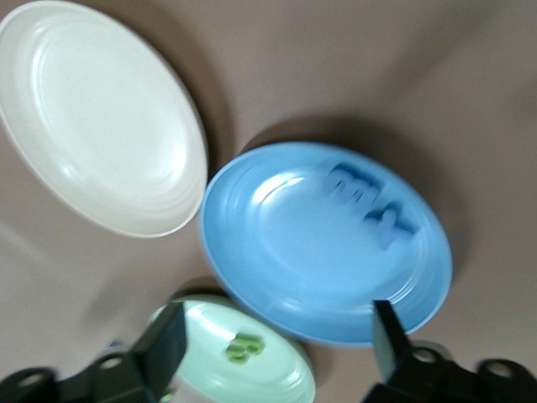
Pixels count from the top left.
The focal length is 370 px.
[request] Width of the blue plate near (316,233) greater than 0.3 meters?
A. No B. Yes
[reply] A. No
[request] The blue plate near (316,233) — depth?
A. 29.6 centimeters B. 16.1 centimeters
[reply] A. 29.6 centimeters
